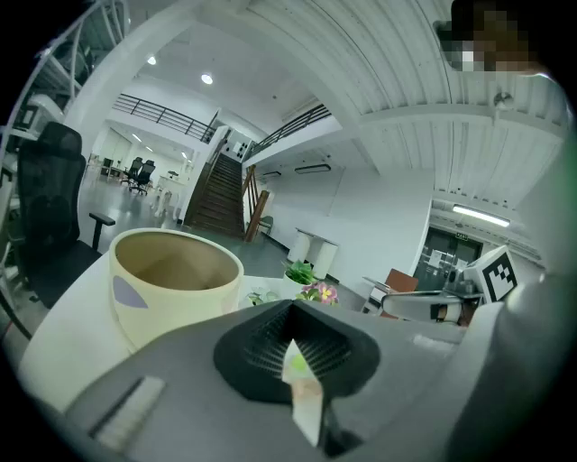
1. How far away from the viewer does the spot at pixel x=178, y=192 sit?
2.078 metres
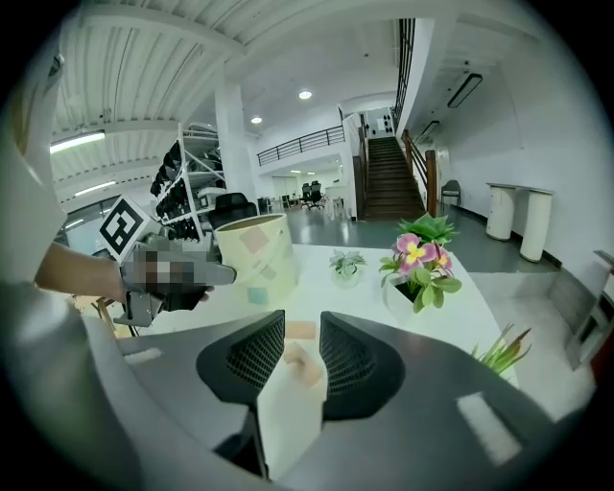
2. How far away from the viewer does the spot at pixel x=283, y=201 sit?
5.631 metres
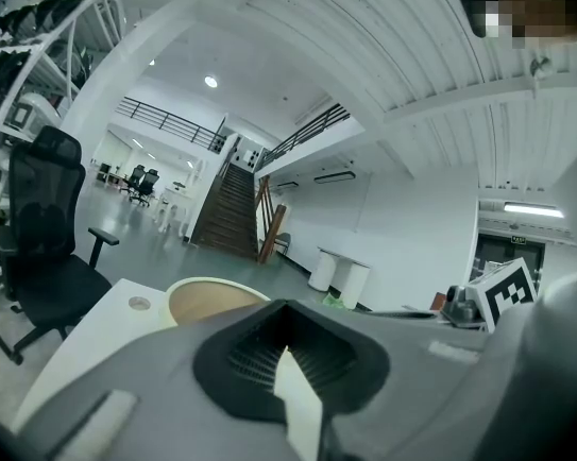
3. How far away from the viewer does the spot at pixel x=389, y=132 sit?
1.544 metres
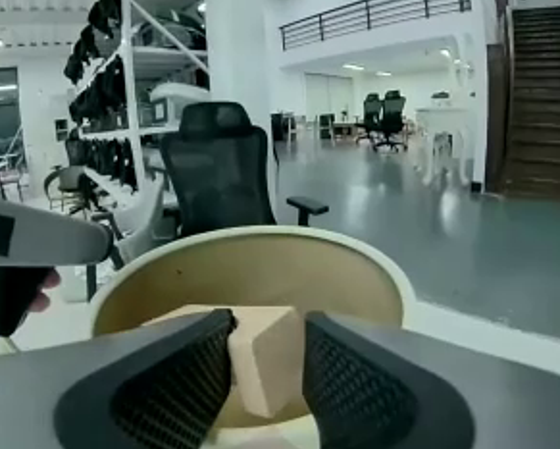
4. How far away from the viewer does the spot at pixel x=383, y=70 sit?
5.086 metres
